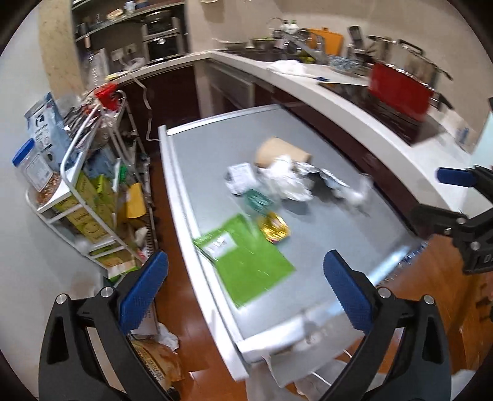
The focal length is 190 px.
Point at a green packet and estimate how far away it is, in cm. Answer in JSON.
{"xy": [256, 278], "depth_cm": 23.3}
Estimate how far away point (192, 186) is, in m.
0.348
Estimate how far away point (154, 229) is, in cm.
101.0
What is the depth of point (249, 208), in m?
0.262
